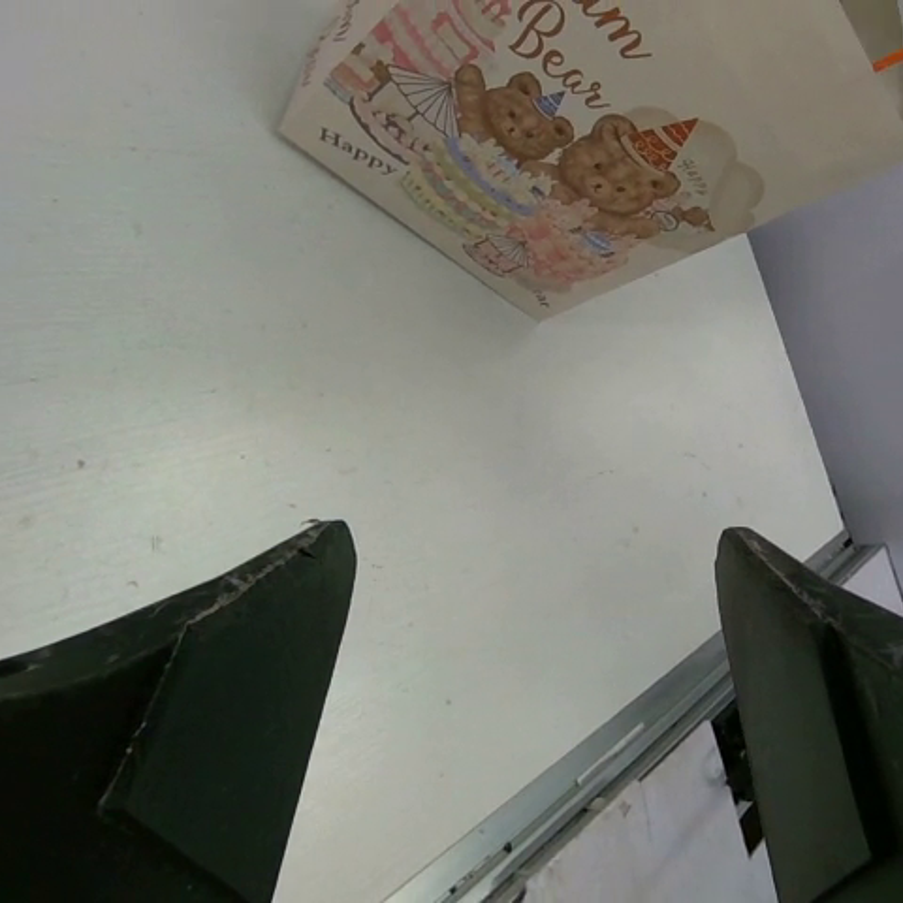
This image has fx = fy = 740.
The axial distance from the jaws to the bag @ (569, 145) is 0.281 m.
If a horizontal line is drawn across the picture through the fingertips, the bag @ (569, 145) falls above it.
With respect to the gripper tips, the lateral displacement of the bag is 0.009 m to the right.
